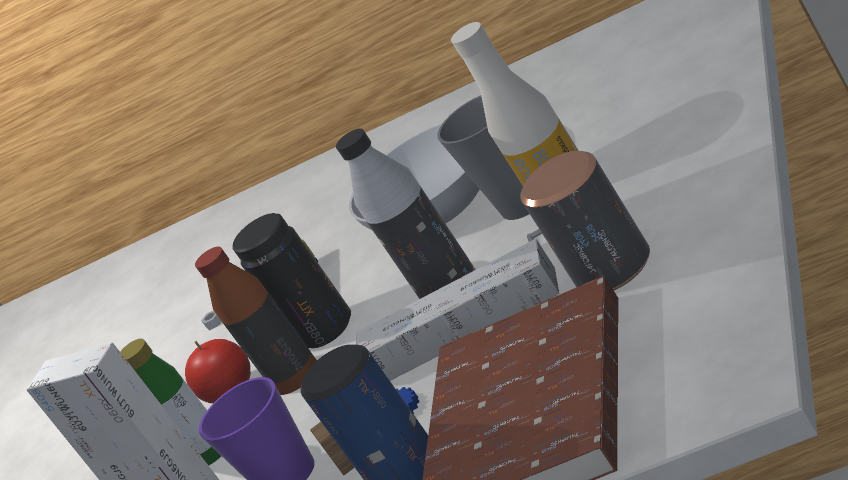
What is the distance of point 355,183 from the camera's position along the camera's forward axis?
75.67 inches

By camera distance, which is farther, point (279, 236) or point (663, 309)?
point (279, 236)

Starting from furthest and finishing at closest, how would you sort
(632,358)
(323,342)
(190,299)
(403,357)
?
(190,299) → (323,342) → (403,357) → (632,358)

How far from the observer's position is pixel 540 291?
6.182 feet

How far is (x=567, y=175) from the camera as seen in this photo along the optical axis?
1.809 m

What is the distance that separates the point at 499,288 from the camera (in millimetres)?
1881

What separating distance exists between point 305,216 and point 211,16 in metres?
0.261

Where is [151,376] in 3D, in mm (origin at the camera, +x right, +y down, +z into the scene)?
(-251, 126, 1939)

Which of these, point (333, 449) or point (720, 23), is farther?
point (720, 23)

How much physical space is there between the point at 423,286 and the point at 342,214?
1.079 feet

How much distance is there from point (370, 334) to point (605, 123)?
353 mm

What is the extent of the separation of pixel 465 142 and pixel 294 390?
0.287 metres

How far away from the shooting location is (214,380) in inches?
79.82

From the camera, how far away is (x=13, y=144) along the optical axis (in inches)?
98.38

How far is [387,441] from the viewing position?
5.683 ft

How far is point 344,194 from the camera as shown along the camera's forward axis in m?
2.308

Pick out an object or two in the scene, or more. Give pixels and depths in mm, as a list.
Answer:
- bottle [255, 321]: 1971 mm
- book [531, 394]: 1726 mm

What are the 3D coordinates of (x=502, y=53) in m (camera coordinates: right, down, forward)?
(0.089, -0.210, 2.376)
